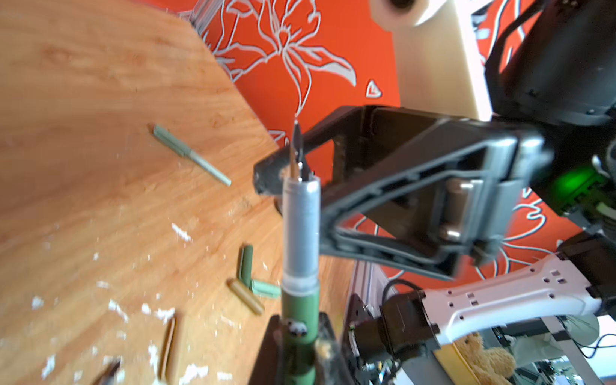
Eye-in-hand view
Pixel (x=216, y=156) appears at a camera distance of 43.9 cm.
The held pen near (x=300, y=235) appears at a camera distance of 6.7 cm.
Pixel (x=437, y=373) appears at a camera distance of 70.4 cm.
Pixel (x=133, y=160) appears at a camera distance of 30.7 cm.
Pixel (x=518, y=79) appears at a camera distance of 15.5 cm.
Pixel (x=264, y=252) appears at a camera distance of 41.6 cm.
